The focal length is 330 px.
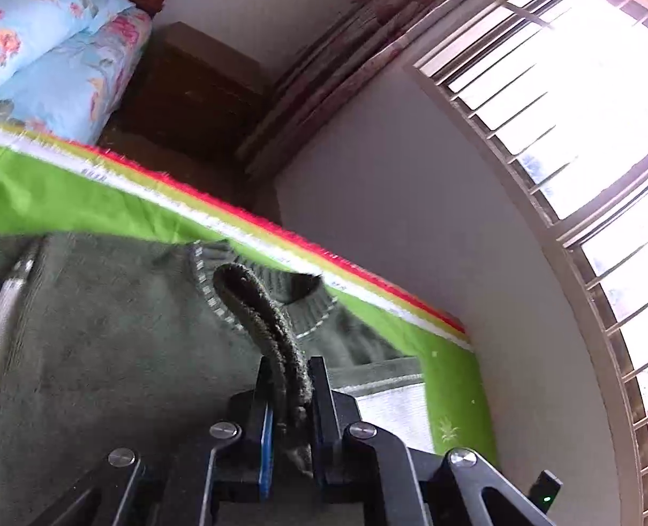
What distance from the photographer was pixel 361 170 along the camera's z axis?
1.040 m

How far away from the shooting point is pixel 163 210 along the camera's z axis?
24.7 cm

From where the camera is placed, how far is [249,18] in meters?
1.119

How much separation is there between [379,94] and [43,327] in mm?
1194

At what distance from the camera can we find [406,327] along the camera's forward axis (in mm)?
448

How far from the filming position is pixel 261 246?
1.030 feet

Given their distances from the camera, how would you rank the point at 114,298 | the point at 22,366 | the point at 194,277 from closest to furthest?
the point at 22,366 → the point at 114,298 → the point at 194,277

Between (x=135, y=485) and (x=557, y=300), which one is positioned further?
(x=557, y=300)

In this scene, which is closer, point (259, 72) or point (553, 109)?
point (553, 109)

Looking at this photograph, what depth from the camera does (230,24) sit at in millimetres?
1120

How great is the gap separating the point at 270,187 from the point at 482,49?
104.1 centimetres

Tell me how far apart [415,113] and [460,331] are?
0.677 metres

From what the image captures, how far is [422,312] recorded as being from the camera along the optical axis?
51.8cm

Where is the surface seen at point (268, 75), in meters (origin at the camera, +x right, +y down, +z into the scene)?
(-0.239, -0.874, 1.329)

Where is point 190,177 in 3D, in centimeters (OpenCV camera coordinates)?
(-53.6, -35.2, 122.5)

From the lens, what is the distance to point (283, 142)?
122.8cm

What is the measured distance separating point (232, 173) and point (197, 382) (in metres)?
1.350
